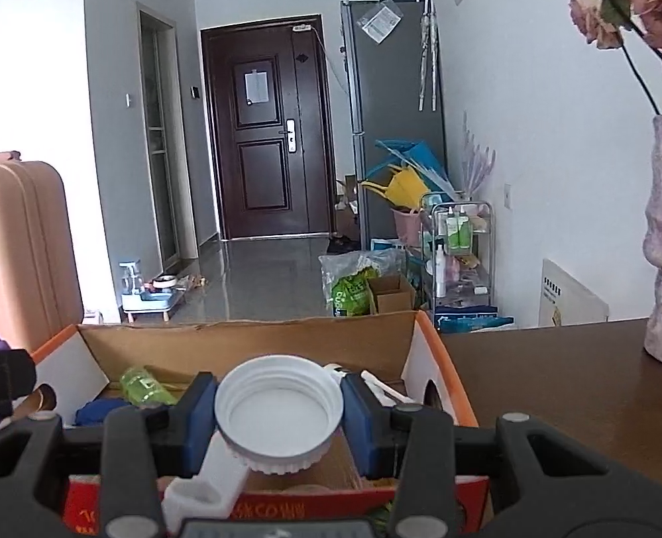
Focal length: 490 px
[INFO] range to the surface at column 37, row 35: 2.3 meters
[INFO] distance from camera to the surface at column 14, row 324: 0.4 meters
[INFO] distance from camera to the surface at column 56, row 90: 2.4 meters
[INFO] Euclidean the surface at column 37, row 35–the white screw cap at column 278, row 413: 3.1 meters
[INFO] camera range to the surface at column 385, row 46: 2.7 meters
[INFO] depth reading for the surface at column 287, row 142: 4.5 meters
